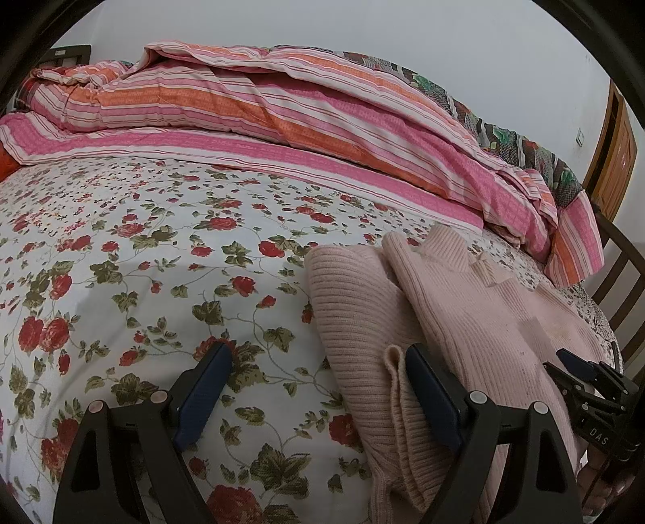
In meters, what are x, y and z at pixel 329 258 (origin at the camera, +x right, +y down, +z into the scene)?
(0.006, -0.012, 0.135)

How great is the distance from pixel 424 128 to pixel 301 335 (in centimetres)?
42.5

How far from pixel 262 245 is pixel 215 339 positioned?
8.6cm

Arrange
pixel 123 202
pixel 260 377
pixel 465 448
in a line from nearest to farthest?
pixel 465 448 → pixel 260 377 → pixel 123 202

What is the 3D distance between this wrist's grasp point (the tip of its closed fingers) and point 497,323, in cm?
12.4

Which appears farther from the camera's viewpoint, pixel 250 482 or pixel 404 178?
pixel 404 178

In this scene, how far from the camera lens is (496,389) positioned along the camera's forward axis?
8.8cm

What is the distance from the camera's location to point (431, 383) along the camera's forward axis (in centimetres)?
8.2

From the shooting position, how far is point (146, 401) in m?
0.062

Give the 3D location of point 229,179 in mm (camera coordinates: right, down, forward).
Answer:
(-102, -116, 257)

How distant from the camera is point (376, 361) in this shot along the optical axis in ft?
0.343

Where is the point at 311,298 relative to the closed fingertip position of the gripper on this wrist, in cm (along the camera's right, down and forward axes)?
(-0.3, -2.5, 0.0)

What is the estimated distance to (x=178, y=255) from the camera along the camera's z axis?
138 mm

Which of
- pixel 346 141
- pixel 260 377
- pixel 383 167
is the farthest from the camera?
pixel 383 167

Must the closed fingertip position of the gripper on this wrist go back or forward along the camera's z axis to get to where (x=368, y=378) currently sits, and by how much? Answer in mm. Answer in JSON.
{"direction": "back", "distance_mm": 31}

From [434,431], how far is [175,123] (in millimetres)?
506

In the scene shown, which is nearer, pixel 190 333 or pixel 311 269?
pixel 190 333

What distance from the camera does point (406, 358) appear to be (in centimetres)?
10.3

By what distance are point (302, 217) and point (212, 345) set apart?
163 millimetres

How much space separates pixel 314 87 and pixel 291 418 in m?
0.426

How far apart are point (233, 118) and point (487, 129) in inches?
25.55

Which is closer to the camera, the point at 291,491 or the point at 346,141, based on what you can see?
the point at 291,491

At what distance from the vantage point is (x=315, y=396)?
9.9 cm

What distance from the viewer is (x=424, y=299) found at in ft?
0.416

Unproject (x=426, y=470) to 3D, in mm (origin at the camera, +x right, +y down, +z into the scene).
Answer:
(42, 74, 69)

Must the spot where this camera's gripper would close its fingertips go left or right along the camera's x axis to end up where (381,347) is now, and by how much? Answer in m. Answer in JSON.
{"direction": "right", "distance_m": 0.029}

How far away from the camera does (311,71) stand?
0.938 ft
